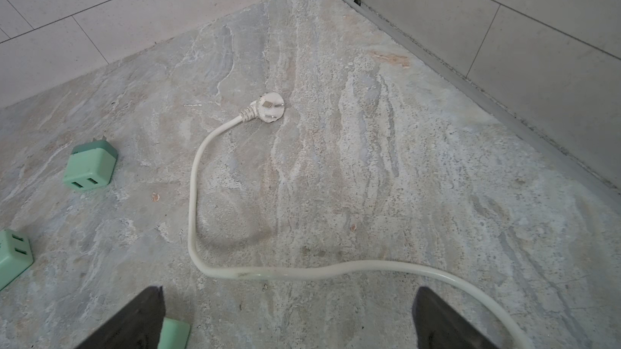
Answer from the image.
Seen from the wrist camera, if the gripper carried a box over to the green plug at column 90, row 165, which way would the gripper move, left or right? left
If the gripper must move away from the green plug, should it shift right or left in this view? right
